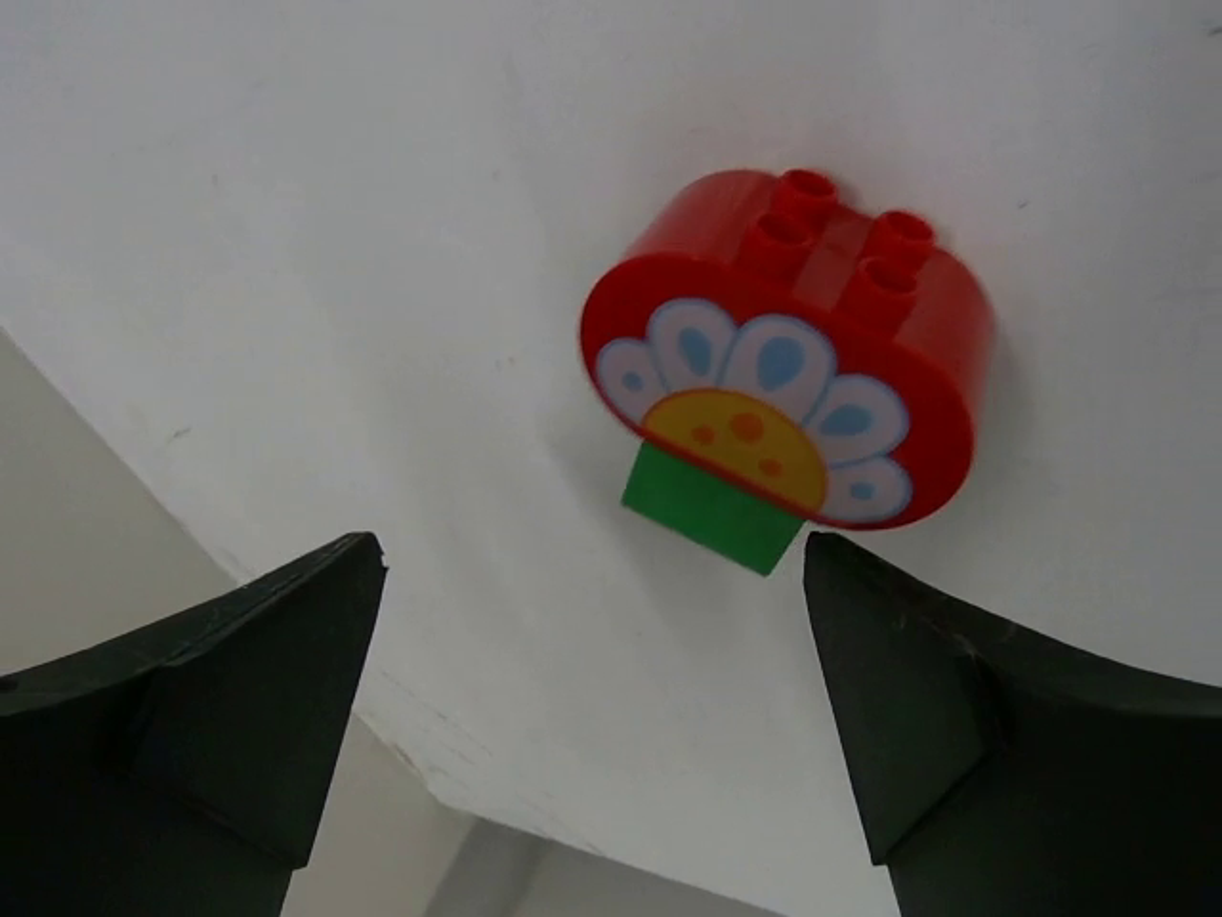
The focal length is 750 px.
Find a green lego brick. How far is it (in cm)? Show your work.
Position in the image: (676, 495)
Edge pixels: (633, 473), (785, 548)
Apparent size = √((785 − 633)² + (548 − 473)²) = 169 px
Actual size ≈ 3.0 cm
Distance = focal length × actual size ÷ apparent size = 750 × 3.0 ÷ 169 = 13.3 cm
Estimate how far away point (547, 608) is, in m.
0.248
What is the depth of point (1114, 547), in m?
0.141
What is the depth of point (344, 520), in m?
0.268
